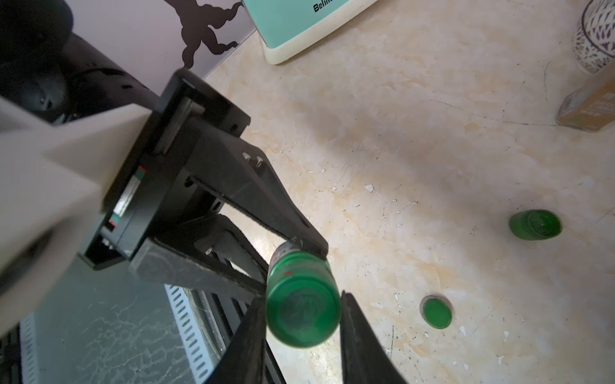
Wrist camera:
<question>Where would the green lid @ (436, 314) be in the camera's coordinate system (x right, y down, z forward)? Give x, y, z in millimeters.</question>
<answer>(169, 149, 265)</answer>
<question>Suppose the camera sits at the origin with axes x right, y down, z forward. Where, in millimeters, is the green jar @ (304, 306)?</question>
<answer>(2, 48, 92)</answer>
